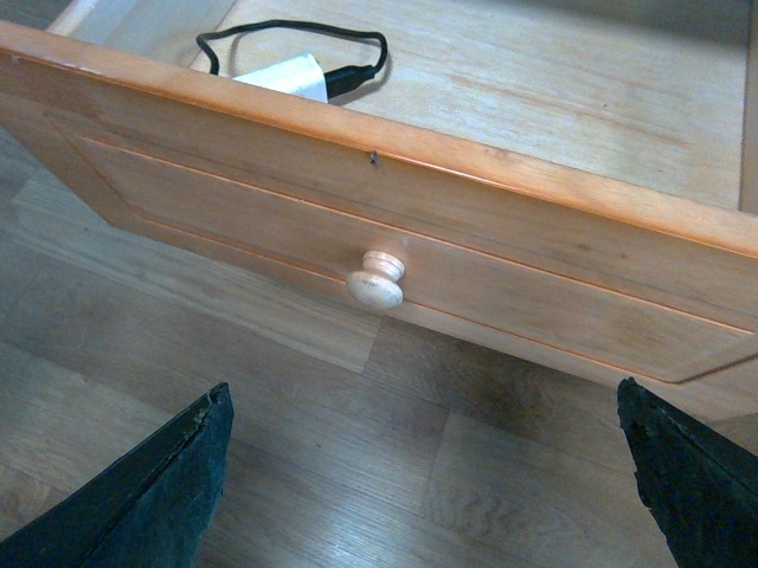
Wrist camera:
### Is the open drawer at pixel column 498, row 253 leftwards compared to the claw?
nope

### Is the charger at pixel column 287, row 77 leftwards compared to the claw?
yep

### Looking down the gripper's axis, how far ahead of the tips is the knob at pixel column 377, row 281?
91 millimetres

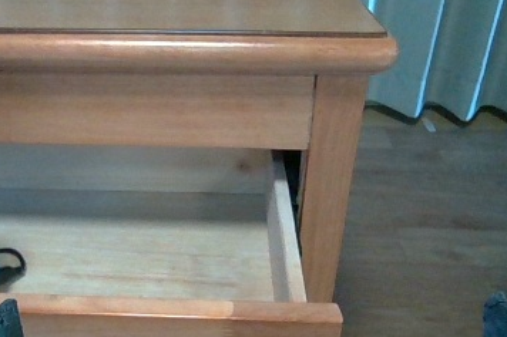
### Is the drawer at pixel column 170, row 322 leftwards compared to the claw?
yep

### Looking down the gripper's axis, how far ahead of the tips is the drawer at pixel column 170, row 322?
140 millimetres

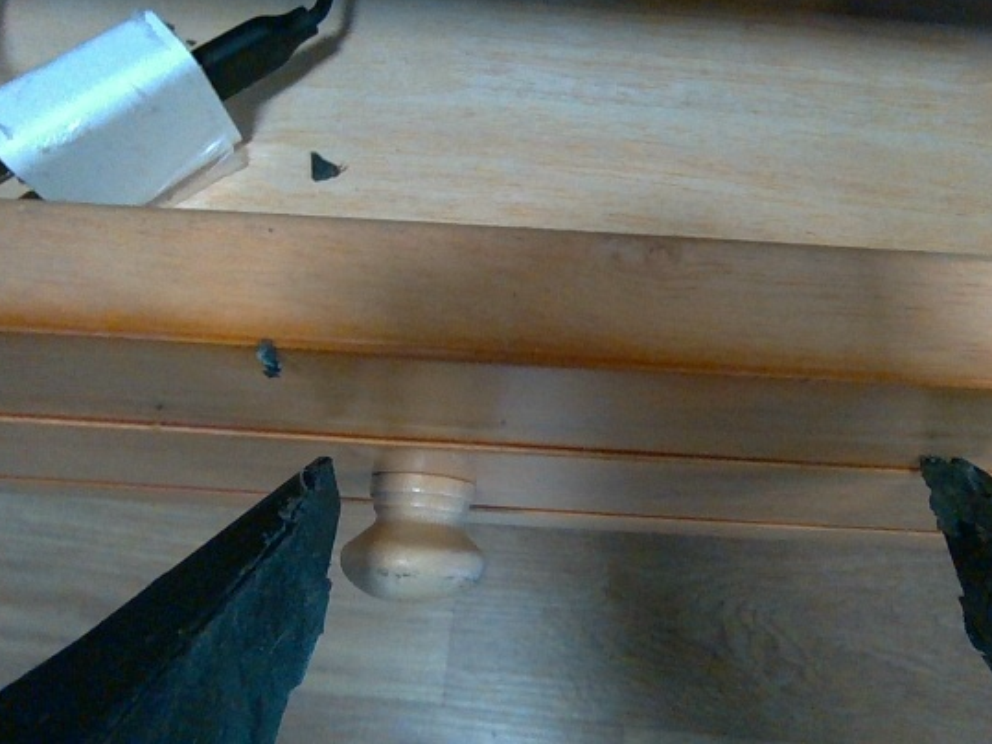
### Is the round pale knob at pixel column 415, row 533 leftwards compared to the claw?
yep

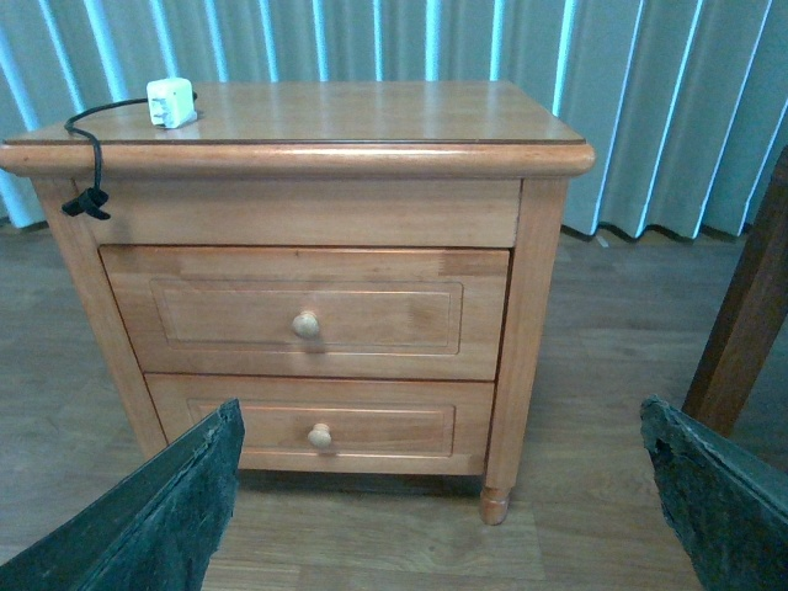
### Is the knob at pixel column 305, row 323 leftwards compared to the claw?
yep

